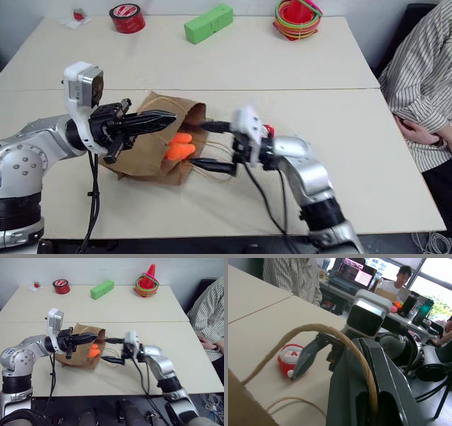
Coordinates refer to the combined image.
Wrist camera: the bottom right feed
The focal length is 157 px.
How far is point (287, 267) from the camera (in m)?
1.006
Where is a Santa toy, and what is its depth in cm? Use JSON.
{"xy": [290, 358], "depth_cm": 30.3}
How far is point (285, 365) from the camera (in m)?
0.296
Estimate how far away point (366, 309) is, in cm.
17.9
